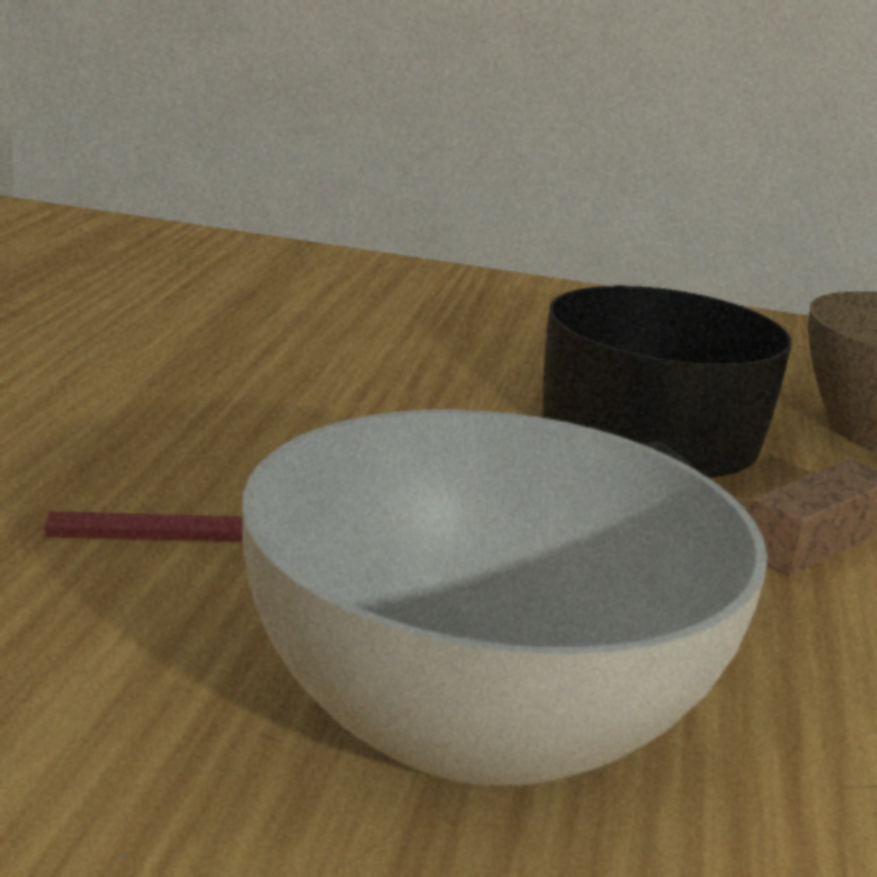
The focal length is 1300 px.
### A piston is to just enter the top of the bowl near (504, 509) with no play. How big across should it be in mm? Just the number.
129

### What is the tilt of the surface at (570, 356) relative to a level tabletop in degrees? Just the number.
89

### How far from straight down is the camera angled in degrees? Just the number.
67

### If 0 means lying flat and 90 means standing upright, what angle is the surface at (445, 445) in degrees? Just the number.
82

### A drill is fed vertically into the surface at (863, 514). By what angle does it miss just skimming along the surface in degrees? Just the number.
0

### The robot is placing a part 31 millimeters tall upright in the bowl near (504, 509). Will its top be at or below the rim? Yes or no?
Yes

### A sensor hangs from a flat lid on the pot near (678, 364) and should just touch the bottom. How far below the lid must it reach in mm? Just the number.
45

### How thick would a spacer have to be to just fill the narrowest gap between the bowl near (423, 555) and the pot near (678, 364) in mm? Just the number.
121

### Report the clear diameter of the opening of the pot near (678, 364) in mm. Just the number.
100

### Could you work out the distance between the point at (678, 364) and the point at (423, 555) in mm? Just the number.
159

